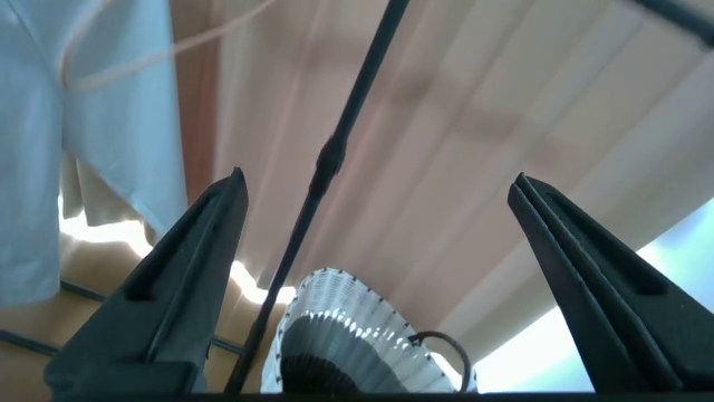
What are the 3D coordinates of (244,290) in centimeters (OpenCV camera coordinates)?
(-34.3, 27.2, 109.5)

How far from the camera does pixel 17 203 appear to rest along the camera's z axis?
0.544 m

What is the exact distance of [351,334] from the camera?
0.869m

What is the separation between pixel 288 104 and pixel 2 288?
618mm

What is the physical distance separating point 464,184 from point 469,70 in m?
0.270

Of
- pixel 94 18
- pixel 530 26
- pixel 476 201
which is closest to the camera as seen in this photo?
pixel 94 18

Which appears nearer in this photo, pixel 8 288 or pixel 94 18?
pixel 94 18

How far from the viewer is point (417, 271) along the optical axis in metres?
1.054

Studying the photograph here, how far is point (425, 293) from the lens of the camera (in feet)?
3.675

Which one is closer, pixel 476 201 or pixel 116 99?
pixel 116 99

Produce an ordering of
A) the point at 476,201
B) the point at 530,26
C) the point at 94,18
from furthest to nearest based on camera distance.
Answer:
the point at 476,201
the point at 530,26
the point at 94,18

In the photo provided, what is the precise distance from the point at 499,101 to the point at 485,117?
4.2cm

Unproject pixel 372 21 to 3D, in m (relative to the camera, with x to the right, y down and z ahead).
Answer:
(0.026, -0.321, 0.640)

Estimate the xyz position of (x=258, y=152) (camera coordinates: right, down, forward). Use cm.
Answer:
(-23.1, -11.5, 83.8)

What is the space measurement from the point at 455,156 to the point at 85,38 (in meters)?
0.682

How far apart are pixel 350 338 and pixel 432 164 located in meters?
0.460

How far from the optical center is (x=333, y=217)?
94.7 centimetres

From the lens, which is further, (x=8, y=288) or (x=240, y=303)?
(x=240, y=303)

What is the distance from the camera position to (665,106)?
0.671 meters

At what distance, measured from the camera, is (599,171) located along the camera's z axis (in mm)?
786

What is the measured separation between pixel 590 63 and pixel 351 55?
0.442 meters

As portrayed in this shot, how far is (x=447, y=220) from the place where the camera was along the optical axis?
92.1cm

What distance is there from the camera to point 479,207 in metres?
0.885
